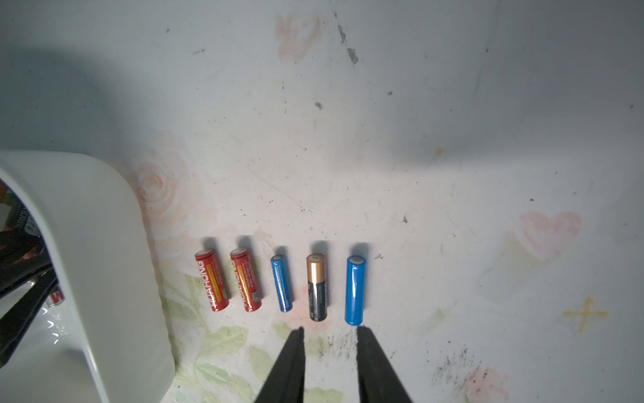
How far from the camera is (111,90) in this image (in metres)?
0.16

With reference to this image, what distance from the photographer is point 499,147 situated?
13.8 cm

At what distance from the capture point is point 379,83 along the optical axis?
137mm

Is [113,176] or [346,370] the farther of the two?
[346,370]

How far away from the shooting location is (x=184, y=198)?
0.18 m

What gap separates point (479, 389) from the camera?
0.611 feet

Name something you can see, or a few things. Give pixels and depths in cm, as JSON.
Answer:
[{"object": "table", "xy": [453, 139], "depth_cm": 14.0}]

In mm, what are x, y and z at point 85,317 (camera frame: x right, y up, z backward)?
(-153, -66, -145)

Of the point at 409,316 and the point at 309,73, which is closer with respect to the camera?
the point at 309,73

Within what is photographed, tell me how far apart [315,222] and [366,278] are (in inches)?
2.20

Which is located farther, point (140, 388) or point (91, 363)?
point (140, 388)

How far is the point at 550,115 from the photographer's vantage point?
0.13m

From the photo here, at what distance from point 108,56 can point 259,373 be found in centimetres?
26.6

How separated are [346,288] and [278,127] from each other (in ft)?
0.39

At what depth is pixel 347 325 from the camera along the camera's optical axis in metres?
0.19

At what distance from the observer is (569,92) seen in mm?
125

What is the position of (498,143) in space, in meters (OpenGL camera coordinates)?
(0.107, 0.036, -0.137)

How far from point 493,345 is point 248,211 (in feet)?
0.69
